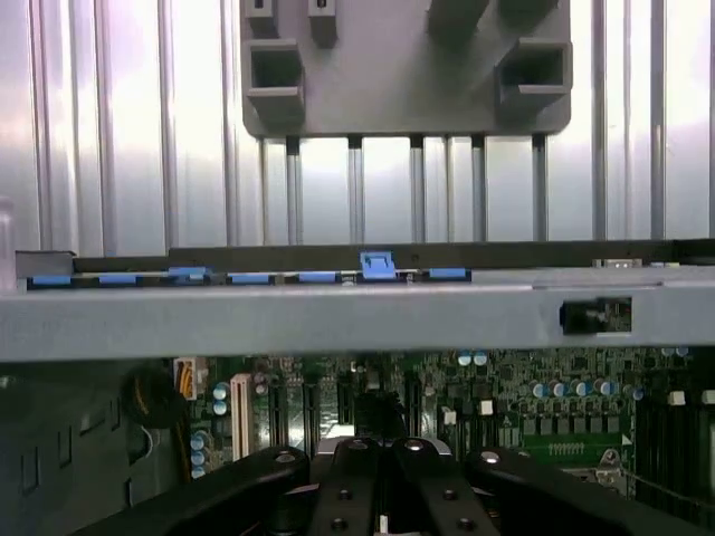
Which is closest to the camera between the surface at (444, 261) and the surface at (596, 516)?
The surface at (596, 516)
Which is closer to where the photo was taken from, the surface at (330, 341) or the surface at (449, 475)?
The surface at (449, 475)
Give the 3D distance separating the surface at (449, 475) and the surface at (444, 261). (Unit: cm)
About 18.5 centimetres
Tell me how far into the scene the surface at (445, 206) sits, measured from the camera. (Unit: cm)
About 28.5 centimetres
